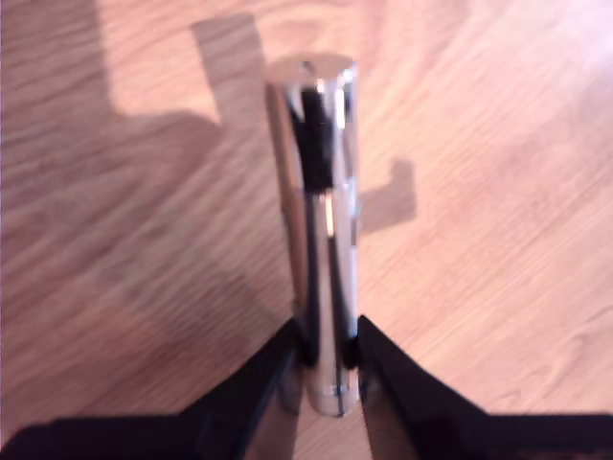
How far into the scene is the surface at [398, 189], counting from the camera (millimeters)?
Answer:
Roughly 146 mm from the viewpoint.
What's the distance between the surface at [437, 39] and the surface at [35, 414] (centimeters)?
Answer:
The distance is about 16.2 cm.
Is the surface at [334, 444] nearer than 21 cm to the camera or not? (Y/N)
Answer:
Y
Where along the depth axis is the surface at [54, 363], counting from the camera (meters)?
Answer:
Roughly 0.119 m from the viewpoint.
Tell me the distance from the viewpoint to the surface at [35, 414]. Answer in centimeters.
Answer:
Depth: 12.0 cm.
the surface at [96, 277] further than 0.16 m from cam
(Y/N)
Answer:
N
